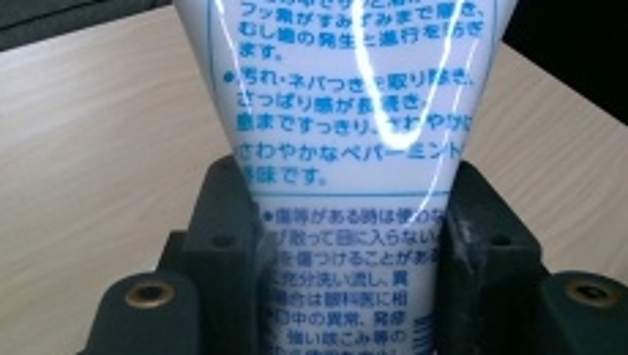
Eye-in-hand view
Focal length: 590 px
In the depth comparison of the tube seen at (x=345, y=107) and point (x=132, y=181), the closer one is the tube seen at (x=345, y=107).
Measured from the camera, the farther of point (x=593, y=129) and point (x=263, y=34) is point (x=593, y=129).
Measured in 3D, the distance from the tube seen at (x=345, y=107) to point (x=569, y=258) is 35.3 cm.
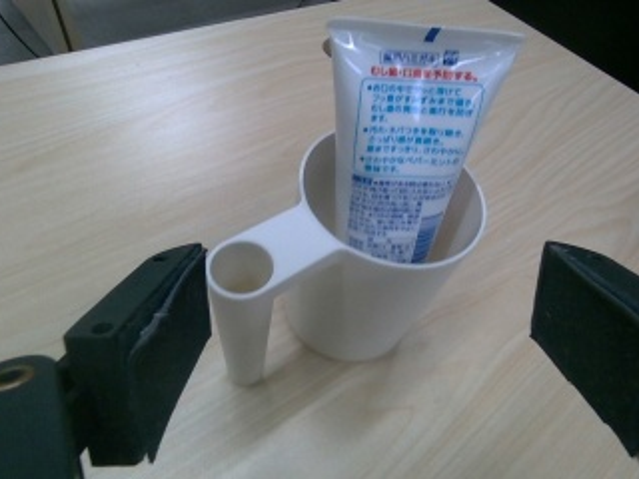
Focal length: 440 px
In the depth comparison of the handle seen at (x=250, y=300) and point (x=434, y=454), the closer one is the handle seen at (x=250, y=300).
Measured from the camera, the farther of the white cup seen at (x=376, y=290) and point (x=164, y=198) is point (x=164, y=198).
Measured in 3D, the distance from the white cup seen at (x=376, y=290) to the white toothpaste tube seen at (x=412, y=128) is 5.8 cm.
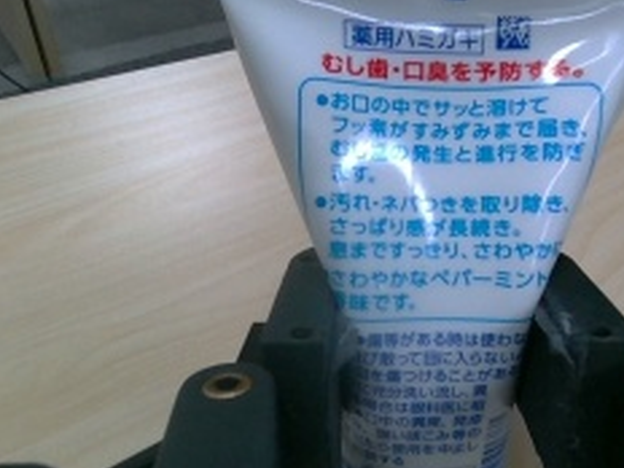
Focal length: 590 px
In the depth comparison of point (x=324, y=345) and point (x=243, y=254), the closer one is point (x=324, y=345).
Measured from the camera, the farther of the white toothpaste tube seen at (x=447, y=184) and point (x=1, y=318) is point (x=1, y=318).
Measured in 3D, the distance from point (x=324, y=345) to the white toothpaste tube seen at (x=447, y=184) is 2.5 cm.
